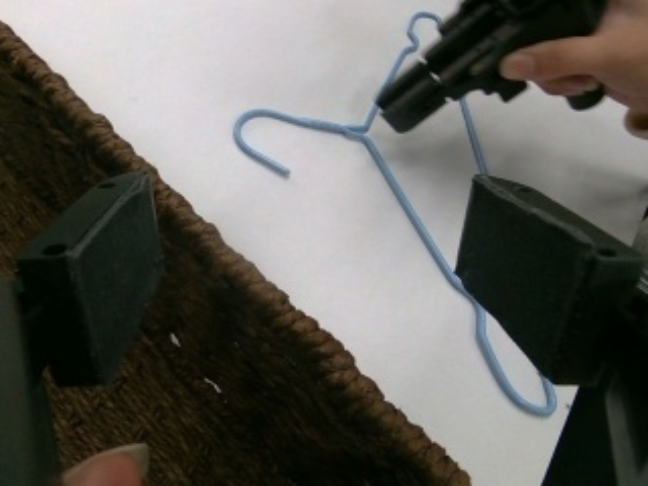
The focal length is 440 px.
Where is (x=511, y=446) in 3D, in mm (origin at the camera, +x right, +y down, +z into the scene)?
(99, 109, 243)

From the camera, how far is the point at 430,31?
1.487 ft

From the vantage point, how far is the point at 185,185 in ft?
0.87

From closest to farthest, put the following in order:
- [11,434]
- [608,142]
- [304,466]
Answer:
1. [11,434]
2. [304,466]
3. [608,142]

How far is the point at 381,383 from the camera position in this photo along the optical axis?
0.24m

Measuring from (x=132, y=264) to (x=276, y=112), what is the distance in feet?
0.82

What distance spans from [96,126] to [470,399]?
22.9 cm

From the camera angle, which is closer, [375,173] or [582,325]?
[582,325]

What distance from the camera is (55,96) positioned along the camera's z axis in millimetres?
127

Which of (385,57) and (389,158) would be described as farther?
(385,57)

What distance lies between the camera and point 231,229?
258 mm

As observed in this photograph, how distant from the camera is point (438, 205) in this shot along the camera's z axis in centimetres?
32.3

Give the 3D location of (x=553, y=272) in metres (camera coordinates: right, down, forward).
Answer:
(0.042, 0.005, 0.084)

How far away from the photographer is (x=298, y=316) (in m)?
0.11

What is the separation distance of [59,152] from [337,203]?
176 millimetres

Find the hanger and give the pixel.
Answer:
(401,203)

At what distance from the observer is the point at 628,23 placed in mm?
261

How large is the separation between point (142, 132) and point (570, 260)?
10.38 inches
